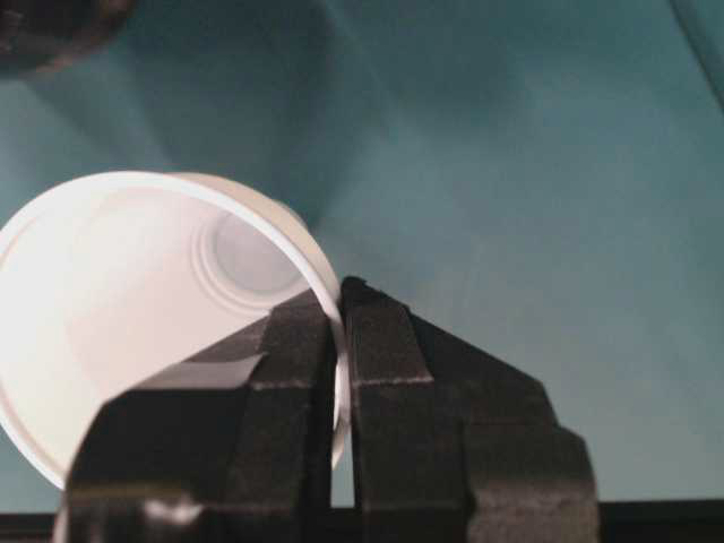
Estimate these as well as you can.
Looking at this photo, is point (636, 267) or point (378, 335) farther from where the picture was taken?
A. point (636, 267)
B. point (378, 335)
A. point (636, 267)
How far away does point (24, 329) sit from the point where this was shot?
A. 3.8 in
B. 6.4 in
B. 6.4 in
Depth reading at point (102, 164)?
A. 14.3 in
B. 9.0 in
B. 9.0 in
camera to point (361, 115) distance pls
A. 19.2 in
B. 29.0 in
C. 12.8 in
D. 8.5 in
D. 8.5 in
